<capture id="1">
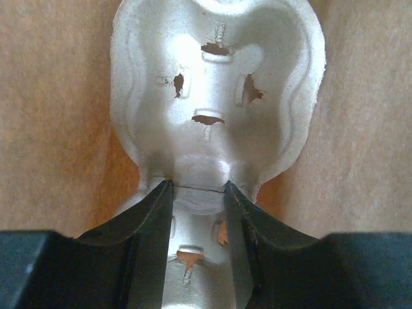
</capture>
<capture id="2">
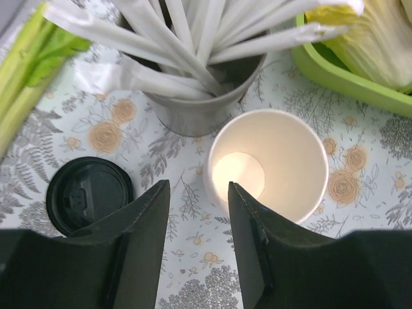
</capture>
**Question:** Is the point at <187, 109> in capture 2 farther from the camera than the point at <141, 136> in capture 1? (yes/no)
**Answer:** Yes

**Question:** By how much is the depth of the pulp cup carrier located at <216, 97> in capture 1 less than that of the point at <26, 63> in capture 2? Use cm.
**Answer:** 15.5 centimeters

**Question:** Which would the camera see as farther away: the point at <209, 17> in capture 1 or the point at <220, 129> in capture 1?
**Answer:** The point at <220, 129> in capture 1

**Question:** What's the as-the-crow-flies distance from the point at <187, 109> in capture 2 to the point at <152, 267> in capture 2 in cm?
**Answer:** Around 11.8 centimeters

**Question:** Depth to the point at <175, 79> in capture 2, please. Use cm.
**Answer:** Around 17.4 centimeters

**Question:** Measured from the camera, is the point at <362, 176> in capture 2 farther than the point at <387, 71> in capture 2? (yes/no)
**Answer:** Yes

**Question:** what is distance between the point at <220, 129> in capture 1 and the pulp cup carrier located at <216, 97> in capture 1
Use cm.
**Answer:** Around 1.8 centimeters

